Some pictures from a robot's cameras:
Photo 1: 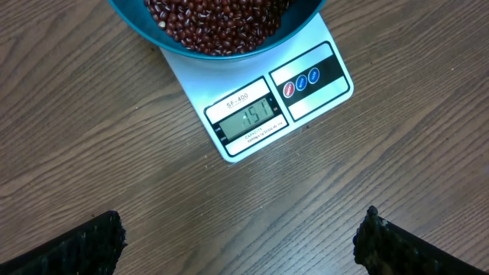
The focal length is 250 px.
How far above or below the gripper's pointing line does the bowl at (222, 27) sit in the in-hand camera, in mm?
Up: 65 mm.
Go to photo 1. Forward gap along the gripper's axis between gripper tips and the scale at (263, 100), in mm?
Approx. 164 mm.
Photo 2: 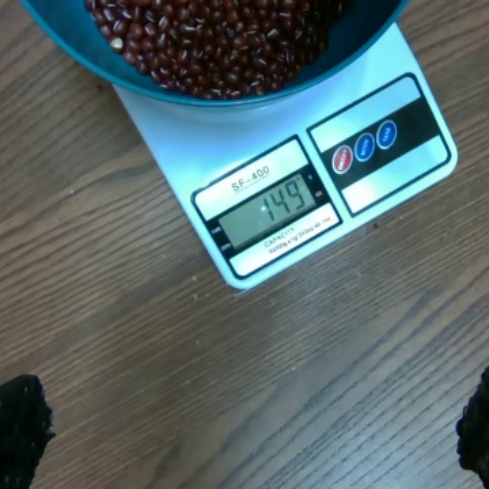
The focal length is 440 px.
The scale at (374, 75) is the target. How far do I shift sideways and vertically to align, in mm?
Right: 60 mm, then up: 50 mm.
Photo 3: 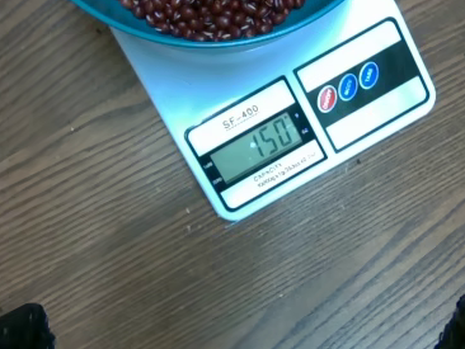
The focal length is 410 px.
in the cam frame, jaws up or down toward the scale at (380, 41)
Up.
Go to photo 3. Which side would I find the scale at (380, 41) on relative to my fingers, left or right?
Right.
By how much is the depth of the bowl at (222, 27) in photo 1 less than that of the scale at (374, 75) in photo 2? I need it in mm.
36 mm.
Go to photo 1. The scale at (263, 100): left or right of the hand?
Right.
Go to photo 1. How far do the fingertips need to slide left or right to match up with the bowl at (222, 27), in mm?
Left: 18 mm.
